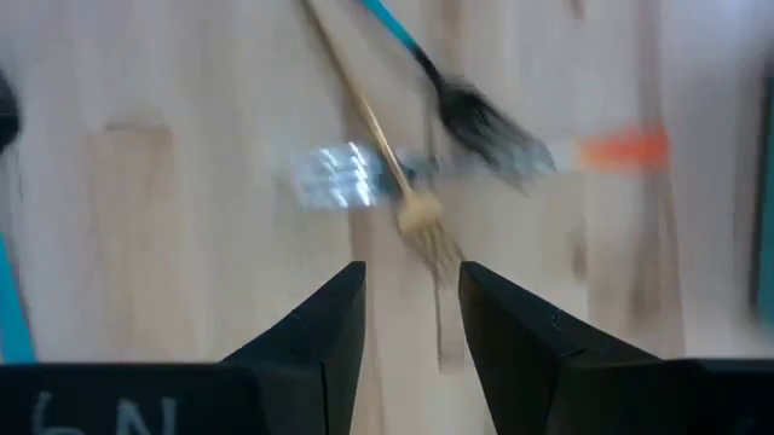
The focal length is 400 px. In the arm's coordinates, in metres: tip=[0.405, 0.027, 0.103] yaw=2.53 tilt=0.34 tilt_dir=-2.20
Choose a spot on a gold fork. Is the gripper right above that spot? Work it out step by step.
Gold fork: pixel (416, 218)
Going straight down, the gripper lands at: (403, 244)
Gap right in the picture ≈ 0.008 m
Gap up in the picture ≈ 0.015 m
Picture right, in the arm's axes = (cos(yaw), sin(yaw)) = (cos(2.53), sin(2.53)) = (-0.819, 0.574)
Picture up, in the arm's axes = (-sin(yaw), cos(yaw)) = (-0.574, -0.819)
Move = gap right · picture right + gap up · picture up = 0.008 · (-0.819, 0.574) + 0.015 · (-0.574, -0.819) = (-0.015, -0.008) m
Target = tip + move = (0.405, 0.027) + (-0.015, -0.008) = (0.390, 0.019) m
Length of the move = √((-0.015)² + (-0.008)²) = 0.017 m
Lined up (within 0.02 m)? 0.017 < 0.02, so yes
